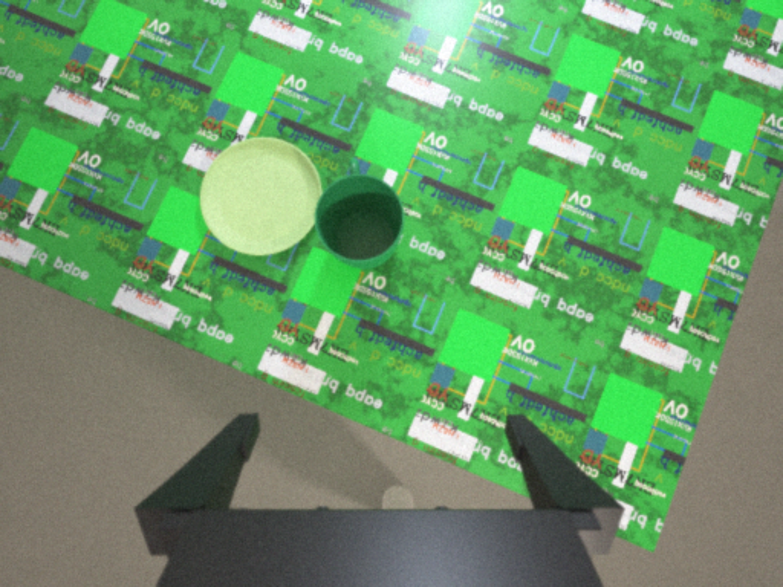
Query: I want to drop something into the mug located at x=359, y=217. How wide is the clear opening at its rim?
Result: about 8.6 centimeters
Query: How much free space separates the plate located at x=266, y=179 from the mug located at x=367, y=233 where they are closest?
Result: about 2.3 centimeters
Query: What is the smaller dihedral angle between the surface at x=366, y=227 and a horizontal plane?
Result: about 0°
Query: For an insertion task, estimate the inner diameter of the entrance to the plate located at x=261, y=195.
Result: about 14.3 centimeters
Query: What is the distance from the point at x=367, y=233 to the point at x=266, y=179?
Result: about 14.3 centimeters
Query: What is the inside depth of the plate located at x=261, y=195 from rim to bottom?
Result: about 1.0 centimeters
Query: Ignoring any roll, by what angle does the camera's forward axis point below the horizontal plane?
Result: about 84°
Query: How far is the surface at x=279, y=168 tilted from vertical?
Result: about 90°
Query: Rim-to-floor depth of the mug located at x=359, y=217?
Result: about 9.3 centimeters
